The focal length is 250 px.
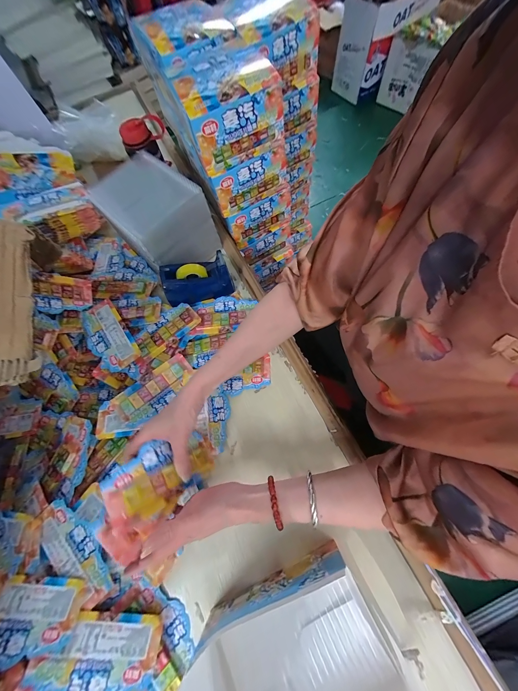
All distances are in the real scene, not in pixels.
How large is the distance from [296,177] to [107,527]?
870 mm

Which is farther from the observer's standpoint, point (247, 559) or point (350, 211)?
point (247, 559)

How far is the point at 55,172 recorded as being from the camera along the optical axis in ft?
1.871

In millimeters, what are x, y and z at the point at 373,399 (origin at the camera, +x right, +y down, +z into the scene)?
(142, 66, 304)

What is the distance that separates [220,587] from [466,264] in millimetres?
491

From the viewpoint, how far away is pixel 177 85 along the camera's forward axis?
372 millimetres

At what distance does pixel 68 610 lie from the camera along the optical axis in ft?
1.032

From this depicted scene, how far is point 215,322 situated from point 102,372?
0.231 m

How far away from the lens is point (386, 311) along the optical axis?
0.767ft

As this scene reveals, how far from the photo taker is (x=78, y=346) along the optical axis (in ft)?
1.660

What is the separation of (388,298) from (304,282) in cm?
11.2

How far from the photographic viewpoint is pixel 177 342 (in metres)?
0.476

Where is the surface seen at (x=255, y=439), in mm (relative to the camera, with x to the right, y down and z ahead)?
(-5, 163, 427)

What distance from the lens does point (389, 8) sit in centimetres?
127.2

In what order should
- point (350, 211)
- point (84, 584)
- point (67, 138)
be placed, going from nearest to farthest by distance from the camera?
point (350, 211)
point (84, 584)
point (67, 138)

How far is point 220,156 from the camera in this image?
41.6 cm

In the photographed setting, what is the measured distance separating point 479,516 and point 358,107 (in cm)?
225.4

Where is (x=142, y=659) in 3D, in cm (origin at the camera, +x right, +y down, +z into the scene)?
(-14.8, 39.8, 31.0)

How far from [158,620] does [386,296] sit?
50.5 centimetres

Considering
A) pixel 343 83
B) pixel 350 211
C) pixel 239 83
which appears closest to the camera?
pixel 350 211

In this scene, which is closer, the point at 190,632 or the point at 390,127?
the point at 190,632

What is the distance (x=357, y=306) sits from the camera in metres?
0.275
